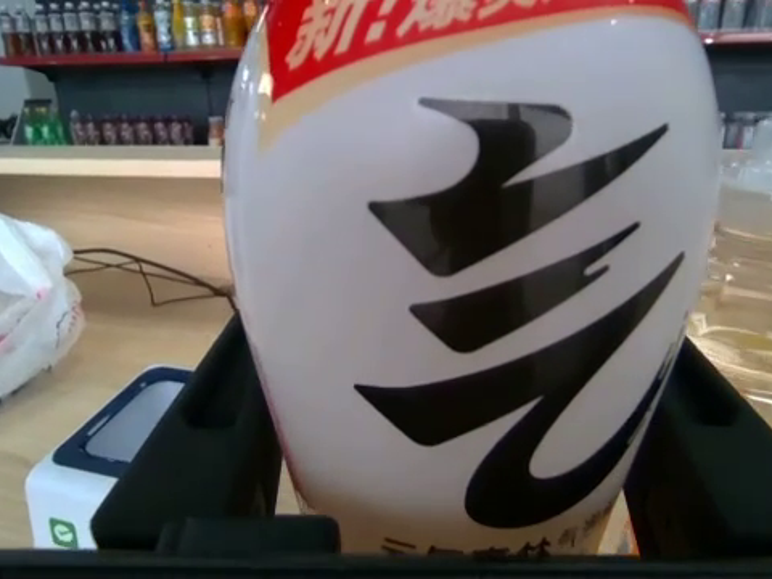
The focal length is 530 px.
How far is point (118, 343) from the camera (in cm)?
54.0
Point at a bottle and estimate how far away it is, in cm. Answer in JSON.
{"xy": [464, 362], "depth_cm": 6.4}
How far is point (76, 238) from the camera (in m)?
0.745
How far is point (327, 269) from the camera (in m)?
0.062
